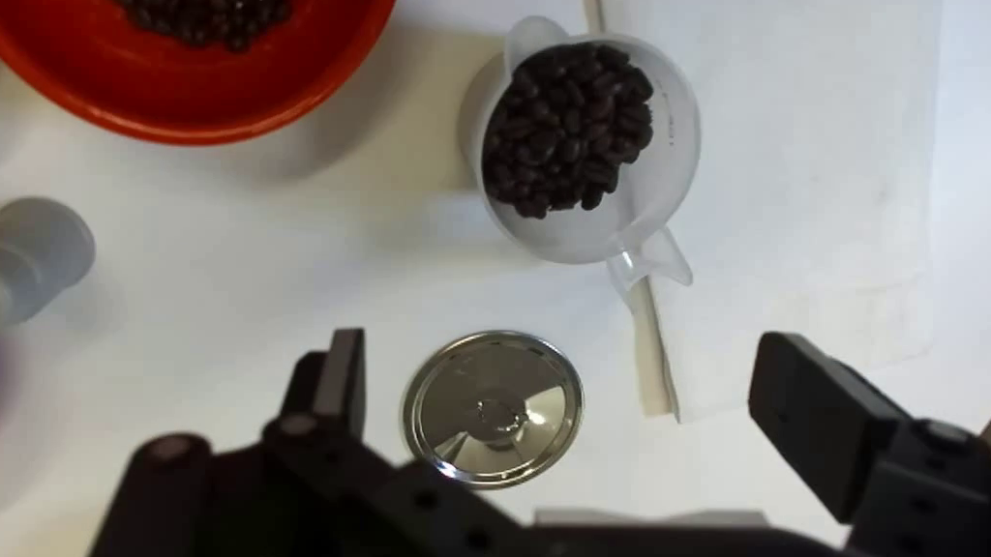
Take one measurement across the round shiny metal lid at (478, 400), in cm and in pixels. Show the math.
Actual size ≈ 9.4 cm
Edges: (417, 374), (571, 440)
Apparent size = sqrt((571 - 417)^2 + (440 - 374)^2) = 168 px
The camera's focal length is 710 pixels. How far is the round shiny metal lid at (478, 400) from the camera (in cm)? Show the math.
Distance = focal length * actual size / apparent size = 710 * 9.4 / 168 = 39.7 cm
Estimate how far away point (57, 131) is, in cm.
31.1
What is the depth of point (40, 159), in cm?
31.4
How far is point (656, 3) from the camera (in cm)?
31.3
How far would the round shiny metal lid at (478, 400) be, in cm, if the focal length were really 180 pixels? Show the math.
Distance = focal length * actual size / apparent size = 180 * 9.4 / 168 = 10.1 cm
